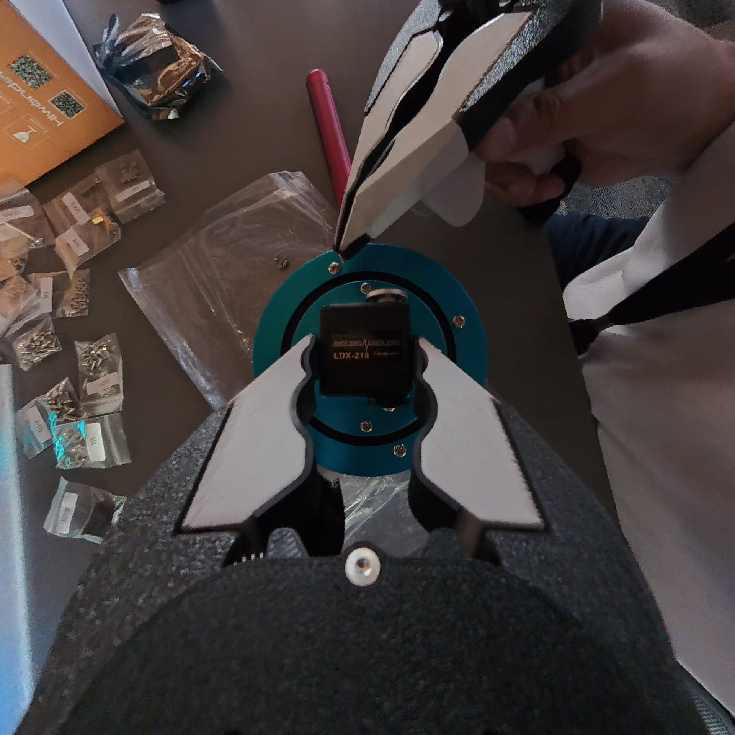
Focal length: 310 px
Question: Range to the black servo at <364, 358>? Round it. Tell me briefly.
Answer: Maybe 13 cm.

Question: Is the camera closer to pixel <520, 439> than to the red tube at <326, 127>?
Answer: yes

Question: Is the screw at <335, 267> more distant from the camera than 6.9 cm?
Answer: yes

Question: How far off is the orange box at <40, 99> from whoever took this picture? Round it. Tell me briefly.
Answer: About 23 cm.

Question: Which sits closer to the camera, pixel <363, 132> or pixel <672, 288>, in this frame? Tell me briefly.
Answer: Pixel <363, 132>, I think.

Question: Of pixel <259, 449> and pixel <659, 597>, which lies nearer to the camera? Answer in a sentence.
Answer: Pixel <259, 449> is closer.

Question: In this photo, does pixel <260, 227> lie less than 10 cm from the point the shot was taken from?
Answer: no

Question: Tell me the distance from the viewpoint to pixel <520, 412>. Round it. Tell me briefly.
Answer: Depth: 22 cm.

